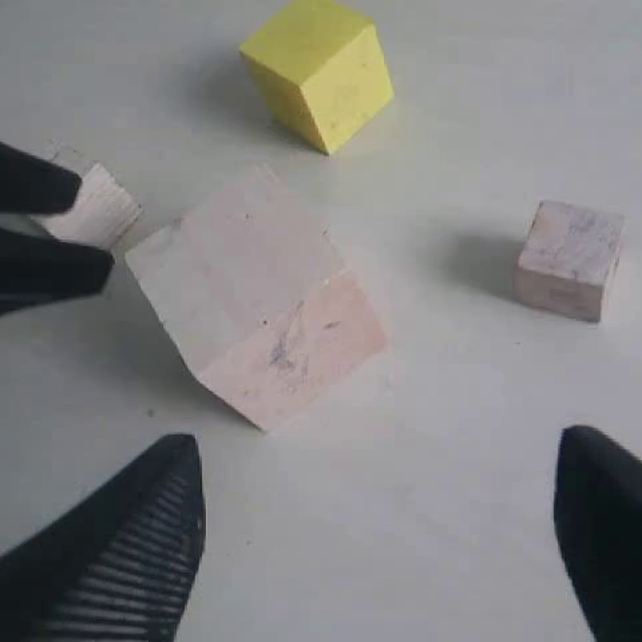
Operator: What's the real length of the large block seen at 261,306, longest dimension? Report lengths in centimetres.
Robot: It comes to about 10.7cm.
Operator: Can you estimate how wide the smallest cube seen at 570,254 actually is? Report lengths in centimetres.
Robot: Somewhere near 4.0cm.
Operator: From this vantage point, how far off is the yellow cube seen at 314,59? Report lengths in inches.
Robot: That's 14.6in.
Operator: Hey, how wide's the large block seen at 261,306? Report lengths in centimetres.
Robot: Maybe 7.6cm.
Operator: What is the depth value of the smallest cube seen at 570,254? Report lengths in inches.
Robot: Approximately 11.6in.
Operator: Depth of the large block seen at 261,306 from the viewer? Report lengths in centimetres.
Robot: Looks like 27.0cm.
